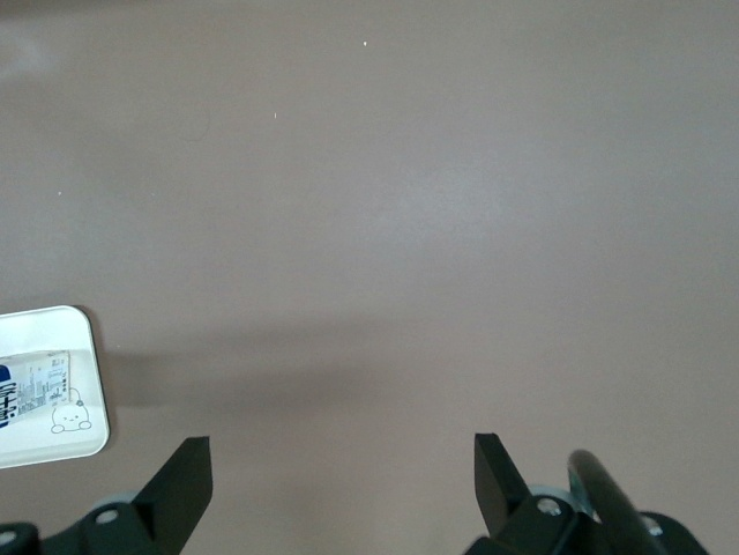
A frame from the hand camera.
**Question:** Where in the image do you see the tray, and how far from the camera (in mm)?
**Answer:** (45, 330), 634 millimeters

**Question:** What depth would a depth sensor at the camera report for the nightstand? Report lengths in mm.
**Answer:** nightstand not visible

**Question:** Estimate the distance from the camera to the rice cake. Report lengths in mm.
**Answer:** not visible

